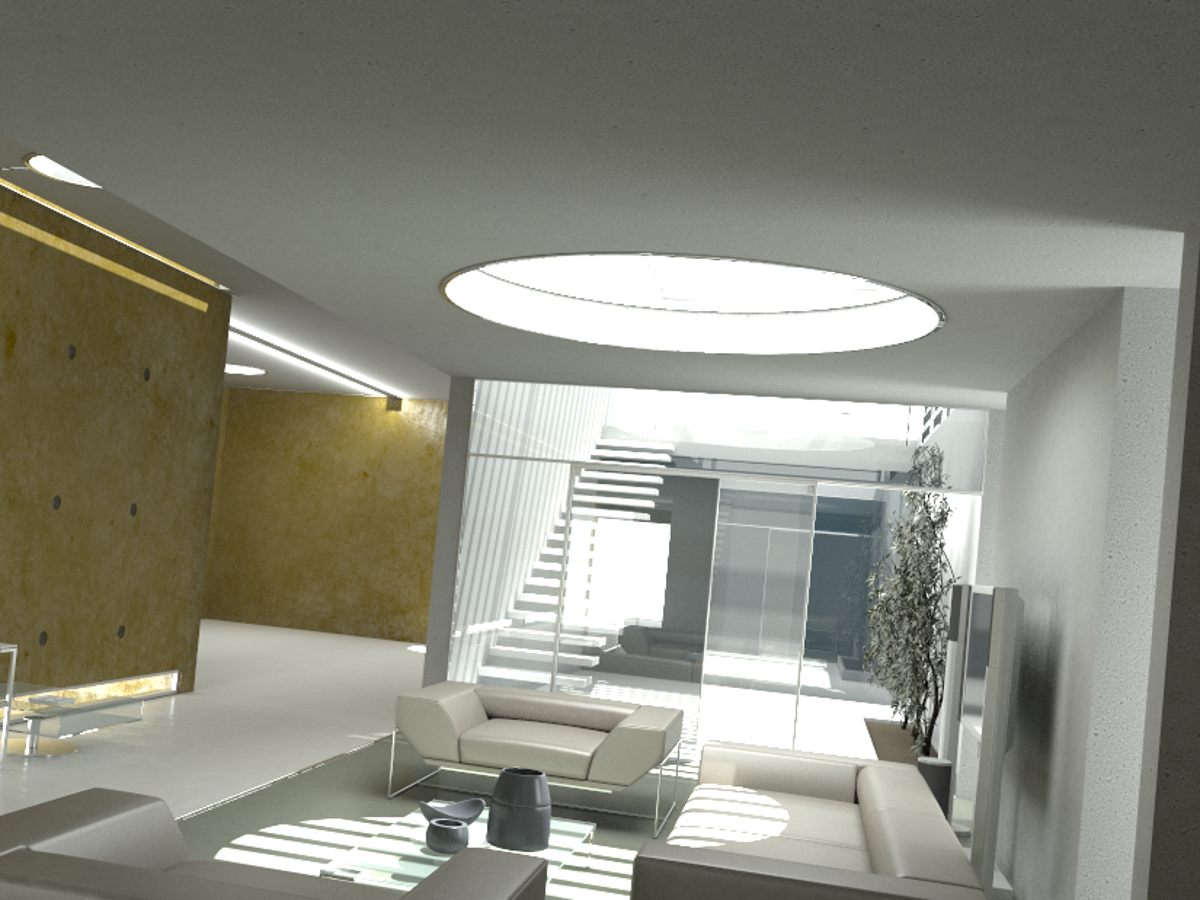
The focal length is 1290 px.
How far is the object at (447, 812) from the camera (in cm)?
560.4
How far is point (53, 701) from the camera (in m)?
7.404
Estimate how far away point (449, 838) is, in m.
5.152
